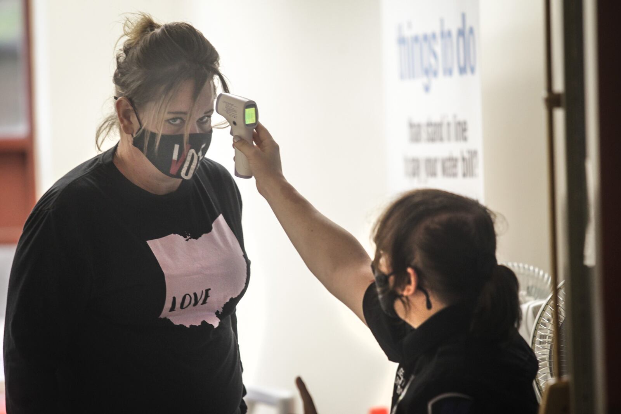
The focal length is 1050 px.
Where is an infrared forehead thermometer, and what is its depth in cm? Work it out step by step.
Position in the image: (239, 125)
Endpoints: (235, 95), (247, 178)
Size in pixels = √((247 - 235)² + (178 - 95)²) = 84 px
Physical size ≈ 13.5 cm
Distance from the camera = focal length × physical size / size in pixels = 1050 × 13.5 / 84 = 168.8 cm
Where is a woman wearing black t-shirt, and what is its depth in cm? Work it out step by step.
Position in the image: (418, 293)
Endpoints: (254, 136), (537, 405)
Size in pixels = √((537 - 254)² + (405 - 136)²) = 390 px
Physical size ≈ 52.9 cm
Distance from the camera = focal length × physical size / size in pixels = 1050 × 52.9 / 390 = 142.4 cm
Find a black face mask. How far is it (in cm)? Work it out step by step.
Position in the image: (172, 150)
Endpoints: (133, 137), (200, 160)
Size in pixels = √((200 - 133)² + (160 - 137)²) = 71 px
Physical size ≈ 11.1 cm
Distance from the camera = focal length × physical size / size in pixels = 1050 × 11.1 / 71 = 164.2 cm
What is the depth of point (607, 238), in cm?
115.5
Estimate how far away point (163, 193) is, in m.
1.656
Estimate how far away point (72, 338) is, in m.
1.532
